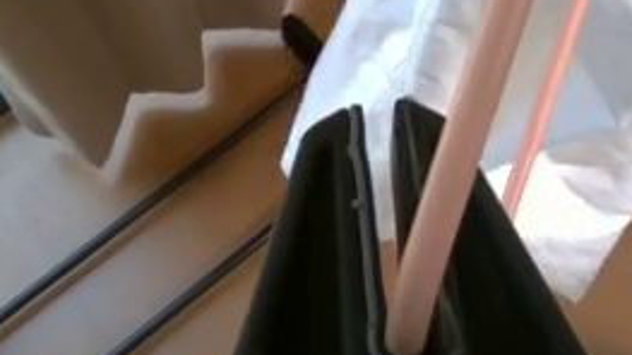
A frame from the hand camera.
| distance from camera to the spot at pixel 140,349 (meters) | 1.2 |
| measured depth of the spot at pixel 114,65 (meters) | 1.2 |
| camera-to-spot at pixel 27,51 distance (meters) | 1.0 |
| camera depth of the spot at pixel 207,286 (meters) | 1.2 |
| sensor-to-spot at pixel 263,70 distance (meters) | 1.4 |
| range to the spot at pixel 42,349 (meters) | 1.2 |
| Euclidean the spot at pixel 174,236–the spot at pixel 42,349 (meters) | 0.3 |
